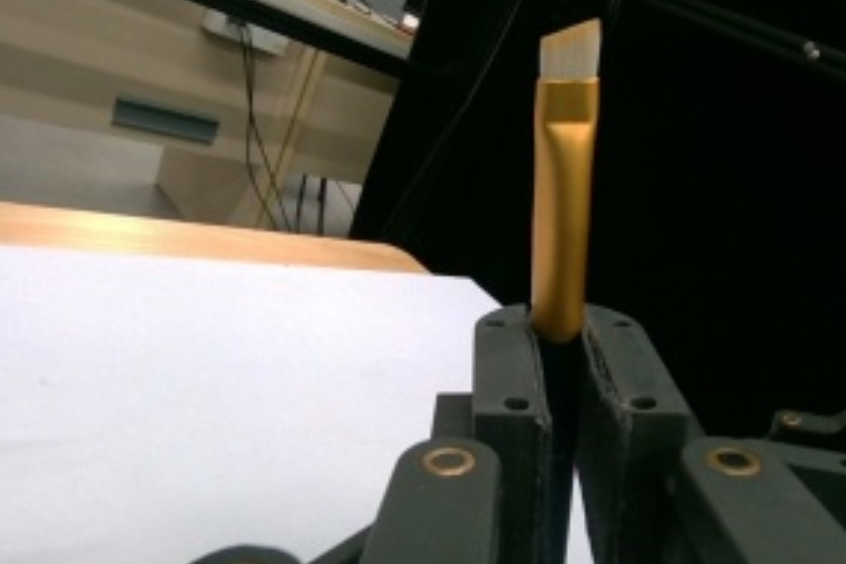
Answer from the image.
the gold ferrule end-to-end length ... 4 centimetres
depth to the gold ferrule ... 9 centimetres
